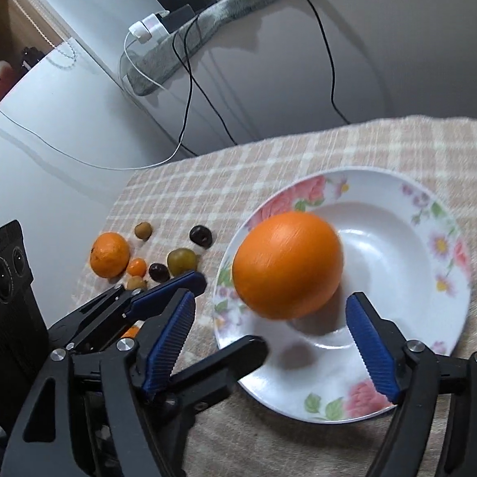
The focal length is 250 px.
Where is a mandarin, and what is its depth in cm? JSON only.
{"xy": [109, 255], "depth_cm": 31.1}
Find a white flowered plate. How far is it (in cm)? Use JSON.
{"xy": [446, 257], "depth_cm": 12.3}
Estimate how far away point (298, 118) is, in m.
0.452
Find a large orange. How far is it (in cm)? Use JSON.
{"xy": [287, 263], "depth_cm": 12.9}
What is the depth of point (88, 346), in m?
0.110
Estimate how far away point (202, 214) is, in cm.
30.4
